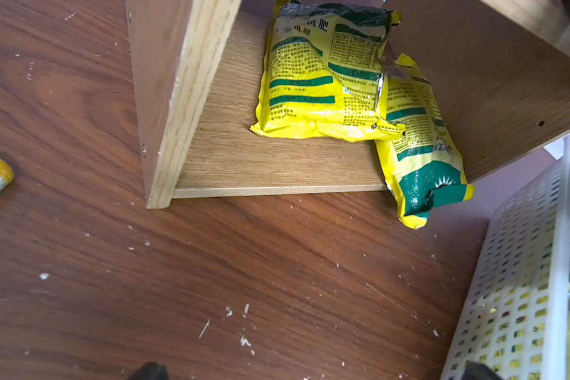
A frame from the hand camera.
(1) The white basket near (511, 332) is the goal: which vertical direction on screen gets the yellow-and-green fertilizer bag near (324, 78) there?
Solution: down
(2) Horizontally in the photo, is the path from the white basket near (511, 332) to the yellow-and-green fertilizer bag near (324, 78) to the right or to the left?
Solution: left
